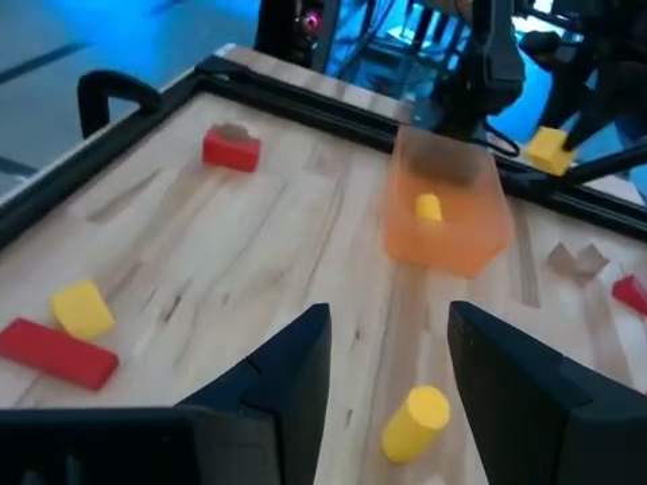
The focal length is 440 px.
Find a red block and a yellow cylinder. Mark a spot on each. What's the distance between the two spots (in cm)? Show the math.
Red block: at (31, 344), depth ~ 29.5 cm
Yellow cylinder: at (421, 418), depth ~ 27.9 cm
Difference in the image plane ~ 26.6 cm
Depth difference = 29.5 - 27.9 = 1.6 cm
Distance = sqrt(difference in the image plane**2 + depth difference**2) = sqrt(26.6**2 + 1.6**2) = 26.6 cm
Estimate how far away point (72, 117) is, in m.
1.927
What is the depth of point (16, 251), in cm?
36.1
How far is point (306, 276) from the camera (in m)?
0.423
